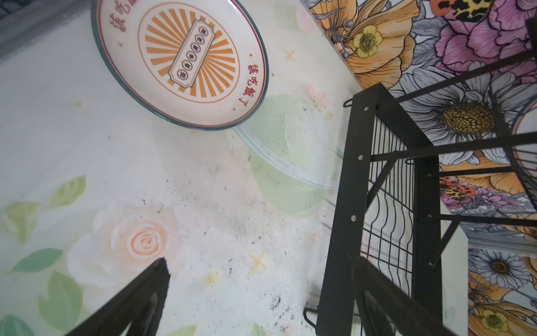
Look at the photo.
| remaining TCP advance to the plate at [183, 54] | 210 mm |
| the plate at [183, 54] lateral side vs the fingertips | left |
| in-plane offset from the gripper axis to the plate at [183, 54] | 96 mm left and 94 mm up |
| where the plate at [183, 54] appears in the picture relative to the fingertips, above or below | above |
